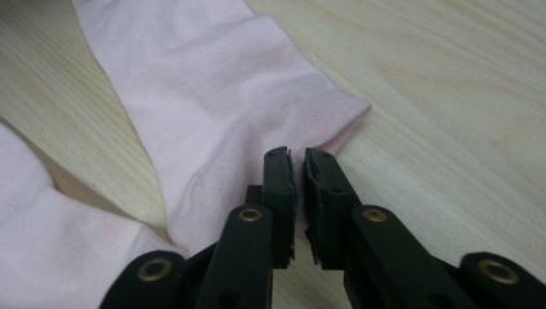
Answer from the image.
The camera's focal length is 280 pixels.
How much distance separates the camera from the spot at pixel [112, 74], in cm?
13.2 cm
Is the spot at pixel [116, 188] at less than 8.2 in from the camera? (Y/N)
Y
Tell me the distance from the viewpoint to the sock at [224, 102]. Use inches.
4.2 in
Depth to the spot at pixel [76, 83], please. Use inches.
5.2 in
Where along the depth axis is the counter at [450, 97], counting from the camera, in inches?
4.9 in
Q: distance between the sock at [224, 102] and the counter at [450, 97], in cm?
9.9 cm
